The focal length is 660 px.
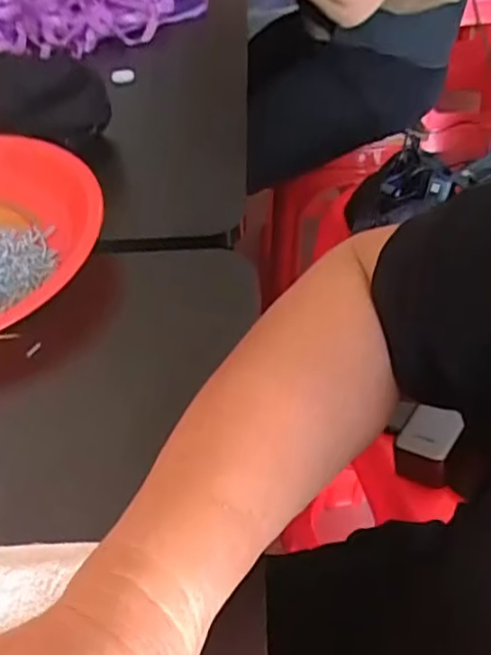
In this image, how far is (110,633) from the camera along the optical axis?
7.29 inches

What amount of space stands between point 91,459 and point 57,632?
332 millimetres

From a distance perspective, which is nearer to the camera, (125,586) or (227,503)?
(125,586)

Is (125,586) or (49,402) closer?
(125,586)

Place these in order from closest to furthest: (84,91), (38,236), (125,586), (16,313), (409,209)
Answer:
(125,586) < (16,313) < (38,236) < (84,91) < (409,209)

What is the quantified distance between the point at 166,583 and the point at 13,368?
32.4 centimetres

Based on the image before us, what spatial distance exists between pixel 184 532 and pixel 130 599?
0.031 meters

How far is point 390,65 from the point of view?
1108mm

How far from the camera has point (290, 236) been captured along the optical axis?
1.344 m

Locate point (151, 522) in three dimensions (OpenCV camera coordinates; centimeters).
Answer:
(-3.3, 6.9, 22.5)

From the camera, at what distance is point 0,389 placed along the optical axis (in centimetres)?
49.5

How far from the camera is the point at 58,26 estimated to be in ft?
2.503

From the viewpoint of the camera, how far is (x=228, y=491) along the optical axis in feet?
0.789

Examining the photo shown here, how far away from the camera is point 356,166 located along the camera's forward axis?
1.259 m

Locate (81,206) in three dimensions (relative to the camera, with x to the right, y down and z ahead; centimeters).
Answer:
(-11.7, -8.4, 48.5)

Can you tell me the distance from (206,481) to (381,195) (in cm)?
77.6

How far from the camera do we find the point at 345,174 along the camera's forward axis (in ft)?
4.100

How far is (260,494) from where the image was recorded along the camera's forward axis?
248mm

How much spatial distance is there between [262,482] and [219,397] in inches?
2.05

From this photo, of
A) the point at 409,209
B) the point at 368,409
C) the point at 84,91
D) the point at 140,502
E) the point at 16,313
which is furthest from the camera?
the point at 409,209

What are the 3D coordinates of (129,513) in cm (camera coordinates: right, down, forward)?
(-4.2, 6.8, 23.2)

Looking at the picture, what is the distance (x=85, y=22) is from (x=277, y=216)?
59.5 centimetres
